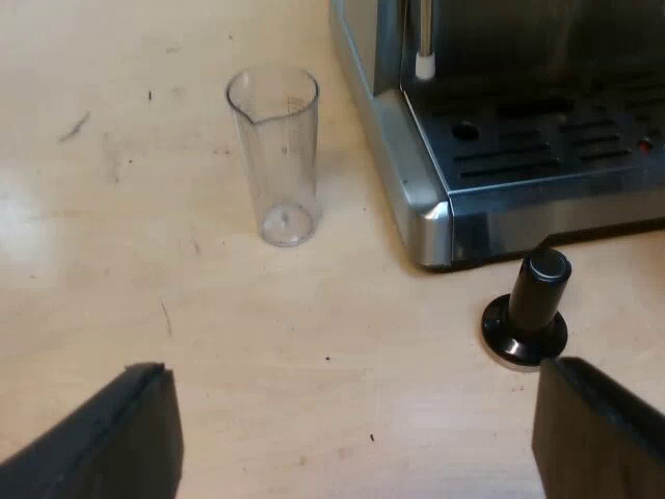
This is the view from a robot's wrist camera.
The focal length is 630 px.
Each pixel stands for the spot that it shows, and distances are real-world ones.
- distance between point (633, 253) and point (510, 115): 0.12 m
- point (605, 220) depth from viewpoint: 0.41 m
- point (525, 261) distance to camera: 0.34 m
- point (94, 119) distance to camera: 0.51 m
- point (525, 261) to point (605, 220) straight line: 0.10 m
